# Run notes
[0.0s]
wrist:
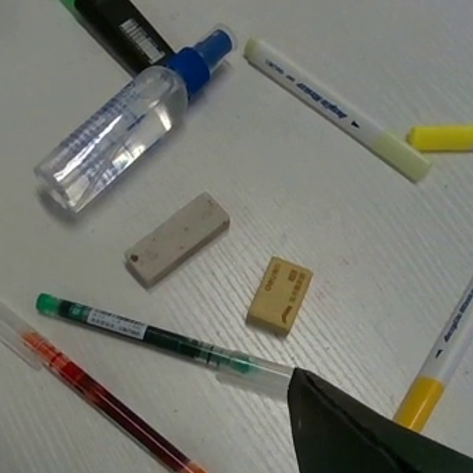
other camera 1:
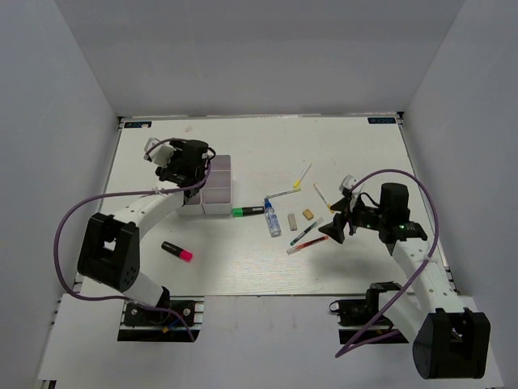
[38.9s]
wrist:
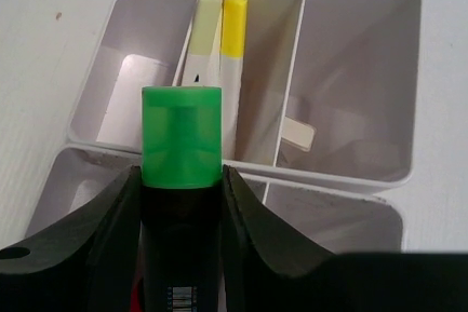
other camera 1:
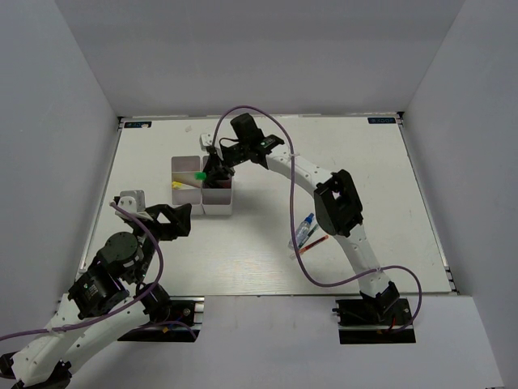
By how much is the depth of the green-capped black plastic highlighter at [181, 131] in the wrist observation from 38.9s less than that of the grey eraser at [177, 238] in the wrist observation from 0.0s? 150 mm
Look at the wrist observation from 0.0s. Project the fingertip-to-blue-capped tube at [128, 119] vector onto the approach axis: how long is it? 182 mm
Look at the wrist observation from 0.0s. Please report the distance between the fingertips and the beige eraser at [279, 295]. 136 mm
